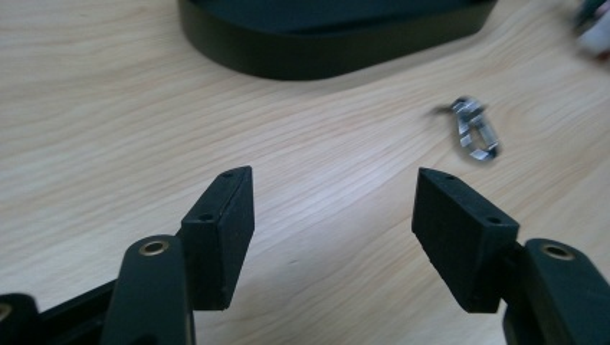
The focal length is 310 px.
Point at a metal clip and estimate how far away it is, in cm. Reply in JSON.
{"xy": [466, 107], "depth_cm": 19.1}
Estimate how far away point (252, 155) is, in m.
0.157
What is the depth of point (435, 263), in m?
0.088
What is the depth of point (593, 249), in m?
0.148
